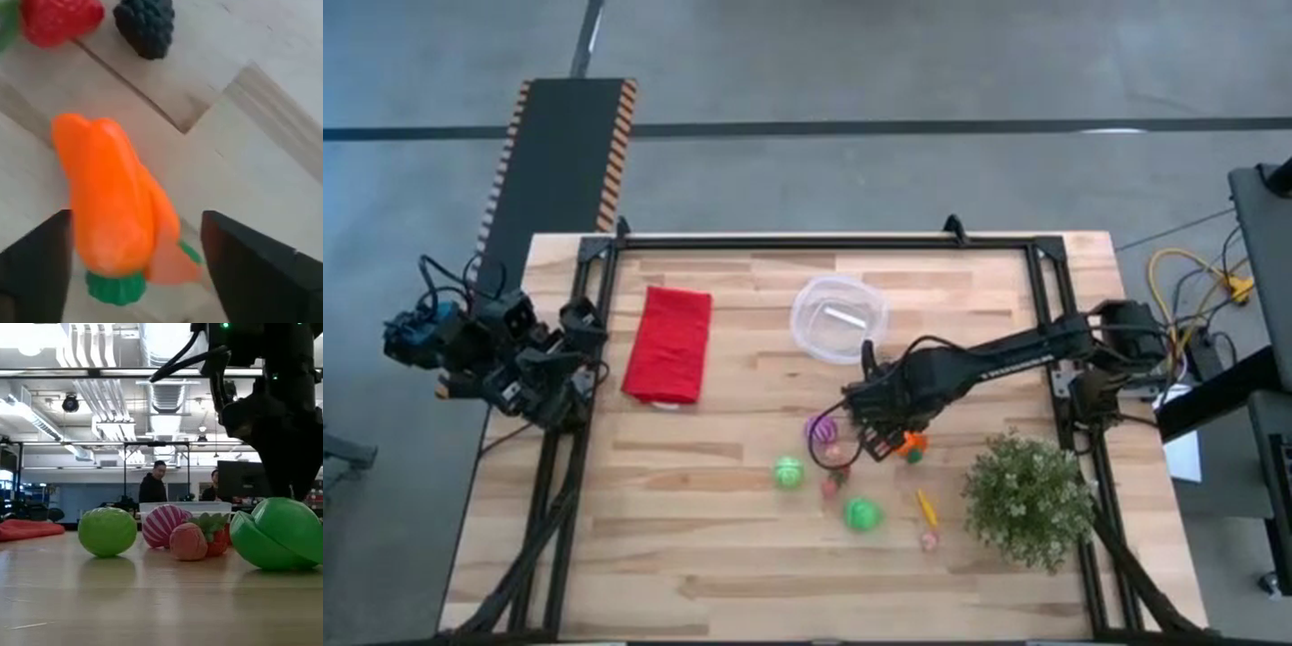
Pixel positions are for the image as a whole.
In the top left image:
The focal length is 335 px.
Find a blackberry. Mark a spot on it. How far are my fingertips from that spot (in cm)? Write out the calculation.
Where the fingertips would meet: at (147, 226), depth: about 10.9 cm
Blackberry: at (145, 21), depth: about 12.3 cm
Ahead = object depth - fingertip depth = 12.3 - 10.9 = 1.4 cm
Right of the fingertips: about 0.1 cm
Down from the fingertips: about -7.3 cm
Straight-line distance = sqrt(ahead^2 + right^2 + down^2) = sqrt(1.4^2 + 0.1^2 + (-7.3)^2) = 7.4 cm
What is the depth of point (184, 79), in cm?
14.7
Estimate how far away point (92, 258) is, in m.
0.121
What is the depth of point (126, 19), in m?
0.124
